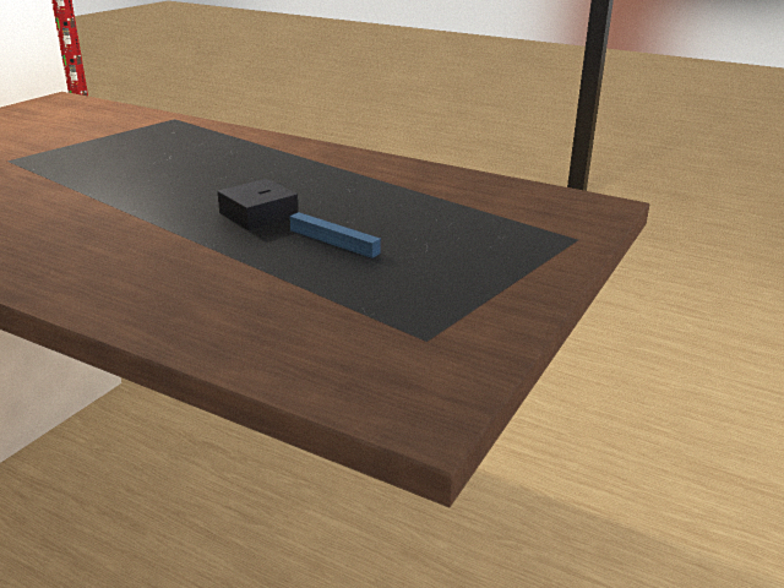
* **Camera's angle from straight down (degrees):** 62
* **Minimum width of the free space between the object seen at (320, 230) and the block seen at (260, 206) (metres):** 0.02
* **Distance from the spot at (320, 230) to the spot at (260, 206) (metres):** 0.08
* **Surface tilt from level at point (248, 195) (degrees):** 0
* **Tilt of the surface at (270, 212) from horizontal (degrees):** 90
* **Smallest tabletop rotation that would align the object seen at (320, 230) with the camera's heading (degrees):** 54
